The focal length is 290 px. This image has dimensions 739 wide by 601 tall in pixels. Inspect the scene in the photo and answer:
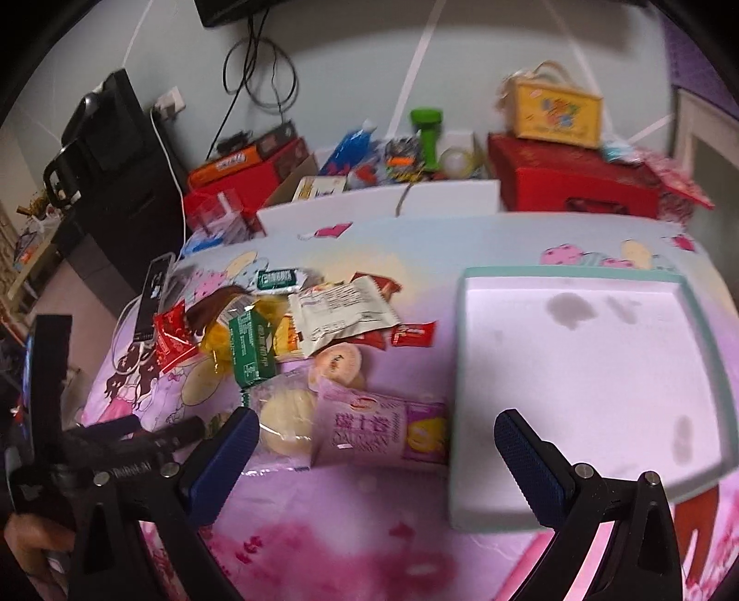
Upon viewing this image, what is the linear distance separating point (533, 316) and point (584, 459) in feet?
0.458

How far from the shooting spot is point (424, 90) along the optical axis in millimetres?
461

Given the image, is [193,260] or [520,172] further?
[193,260]

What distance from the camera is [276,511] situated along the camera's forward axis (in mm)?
183

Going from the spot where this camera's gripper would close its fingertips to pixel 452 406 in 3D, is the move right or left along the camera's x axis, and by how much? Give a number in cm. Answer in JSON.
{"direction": "right", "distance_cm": 6.0}

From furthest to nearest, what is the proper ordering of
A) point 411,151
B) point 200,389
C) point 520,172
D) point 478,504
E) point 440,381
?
point 411,151 > point 520,172 > point 200,389 > point 440,381 > point 478,504

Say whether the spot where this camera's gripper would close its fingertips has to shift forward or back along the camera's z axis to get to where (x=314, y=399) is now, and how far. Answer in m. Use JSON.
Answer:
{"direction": "forward", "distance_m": 0.082}

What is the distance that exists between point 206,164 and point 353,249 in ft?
1.595

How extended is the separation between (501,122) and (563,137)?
151 mm

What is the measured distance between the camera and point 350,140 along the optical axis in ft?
1.723

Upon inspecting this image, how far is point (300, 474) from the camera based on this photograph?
0.660 ft

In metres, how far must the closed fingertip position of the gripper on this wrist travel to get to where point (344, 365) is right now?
0.092

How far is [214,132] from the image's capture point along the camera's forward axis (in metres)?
0.579

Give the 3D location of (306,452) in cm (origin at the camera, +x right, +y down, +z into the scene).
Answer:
(-4.9, 9.2, 18.9)

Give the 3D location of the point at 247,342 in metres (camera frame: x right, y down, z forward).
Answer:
(-0.116, 0.016, 0.243)

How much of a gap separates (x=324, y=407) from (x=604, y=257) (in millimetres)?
357

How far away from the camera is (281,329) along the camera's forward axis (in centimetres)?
26.3

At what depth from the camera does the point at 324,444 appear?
0.163m

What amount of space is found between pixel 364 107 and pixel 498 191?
0.412 m

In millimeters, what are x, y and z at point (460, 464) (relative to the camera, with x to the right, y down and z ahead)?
(62, 99, 181)

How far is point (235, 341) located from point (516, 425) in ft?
0.812

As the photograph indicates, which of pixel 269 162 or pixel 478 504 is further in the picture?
pixel 269 162

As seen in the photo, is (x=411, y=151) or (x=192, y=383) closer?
(x=192, y=383)

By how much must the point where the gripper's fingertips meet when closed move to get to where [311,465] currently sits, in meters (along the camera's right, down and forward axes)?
(-0.041, 0.052, 0.033)

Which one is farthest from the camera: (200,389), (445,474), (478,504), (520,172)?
(520,172)

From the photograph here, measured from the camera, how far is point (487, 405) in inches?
7.96

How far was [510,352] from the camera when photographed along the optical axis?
22.5 cm
